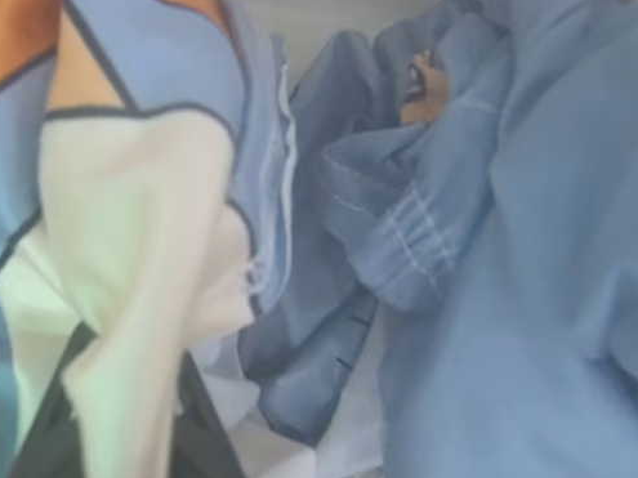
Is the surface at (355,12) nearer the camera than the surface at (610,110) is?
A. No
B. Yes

A

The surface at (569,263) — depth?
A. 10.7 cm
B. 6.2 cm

A

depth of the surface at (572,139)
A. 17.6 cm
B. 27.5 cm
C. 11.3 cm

C

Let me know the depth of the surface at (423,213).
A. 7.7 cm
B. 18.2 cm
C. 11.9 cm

C

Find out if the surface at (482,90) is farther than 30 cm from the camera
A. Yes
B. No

B

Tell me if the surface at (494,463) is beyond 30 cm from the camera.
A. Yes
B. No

B

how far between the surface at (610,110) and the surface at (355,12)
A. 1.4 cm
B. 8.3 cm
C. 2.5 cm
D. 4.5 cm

B

